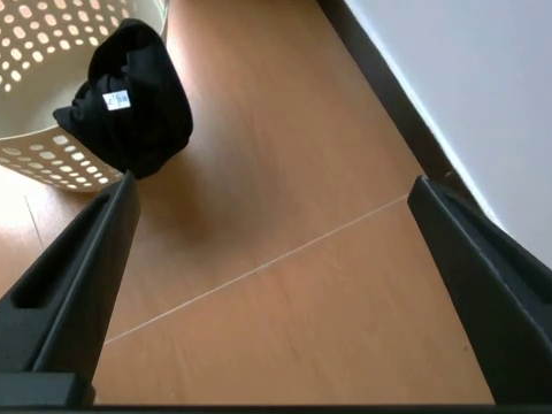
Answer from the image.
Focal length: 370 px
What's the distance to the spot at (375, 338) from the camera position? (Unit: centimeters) 69.0
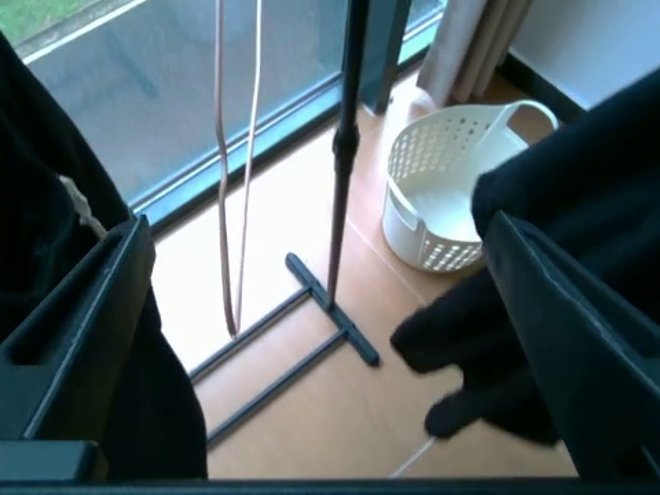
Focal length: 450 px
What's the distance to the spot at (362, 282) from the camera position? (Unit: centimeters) 130.2
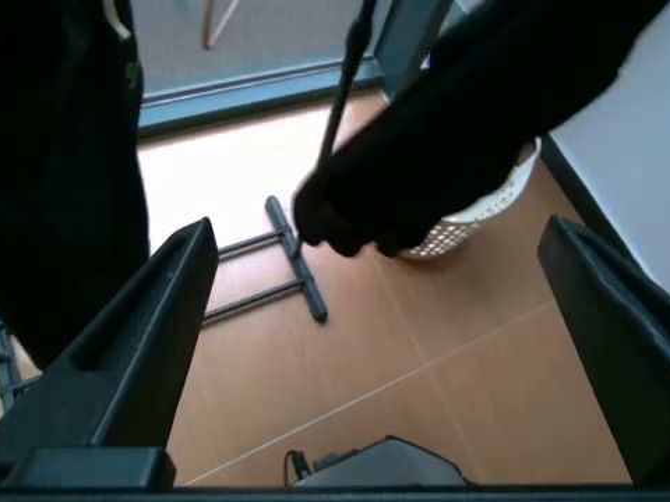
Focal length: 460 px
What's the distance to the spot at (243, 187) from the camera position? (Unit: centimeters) 132.8
